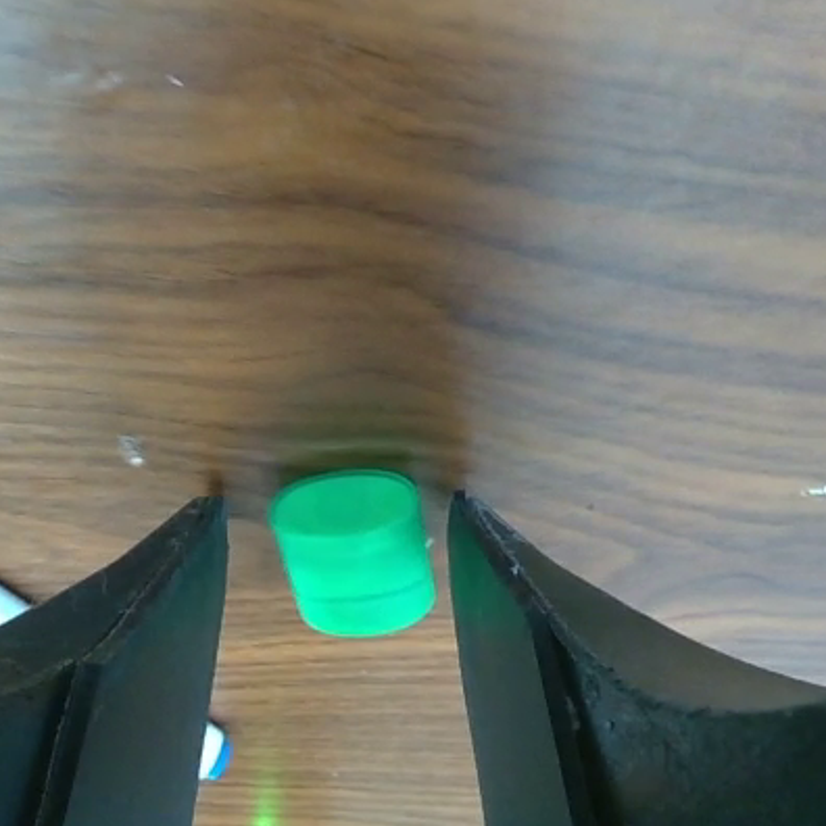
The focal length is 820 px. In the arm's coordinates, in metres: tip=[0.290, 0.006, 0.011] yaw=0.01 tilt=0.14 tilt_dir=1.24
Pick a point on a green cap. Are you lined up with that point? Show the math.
Green cap: pixel (347, 526)
Going straight down, the gripper lands at: (334, 507)
Error right in the picture ≈ 0.002 m
Error up in the picture ≈ 0.006 m (measured parallel to the ground, though from here the point appears below the landing spot)
Picture right, in the arm's axes = (cos(yaw), sin(yaw)) = (cos(0.01), sin(0.01)) = (1.000, 0.010)
Picture up, in the arm's axes = (-sin(yaw), cos(yaw)) = (-0.010, 1.000)
Move = error right × picture right + error up × picture up = 0.002 × (1.000, 0.010) + 0.006 × (-0.010, 1.000) = (0.002, 0.006) m
Goal = tip + move = (0.290, 0.006) + (0.002, 0.006) = (0.292, 0.012) m
Distance to move = √(0.002² + 0.006²) = 0.006 m
Lined up (within 0.02 m)? 0.006 < 0.02, so yes
